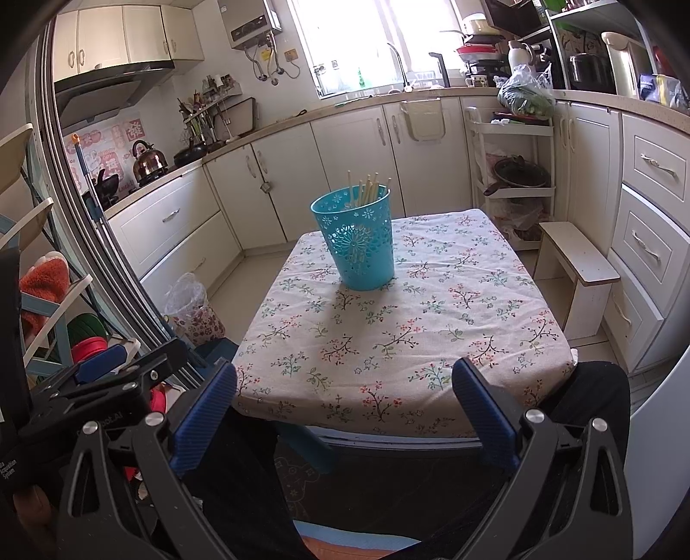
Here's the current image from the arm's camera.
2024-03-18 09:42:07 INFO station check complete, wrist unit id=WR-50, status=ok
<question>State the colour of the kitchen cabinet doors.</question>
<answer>The cabinet doors are white.</answer>
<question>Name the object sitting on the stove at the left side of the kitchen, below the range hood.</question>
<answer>A metal kettle</answer>
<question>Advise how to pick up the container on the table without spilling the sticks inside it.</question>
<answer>Grip its sides and keep it upright</answer>
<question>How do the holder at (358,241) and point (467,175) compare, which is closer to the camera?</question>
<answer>holder at (358,241)</answer>
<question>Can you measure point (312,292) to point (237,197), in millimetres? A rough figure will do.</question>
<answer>1272</answer>
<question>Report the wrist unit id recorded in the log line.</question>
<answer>The wrist unit id is WR-50.</answer>
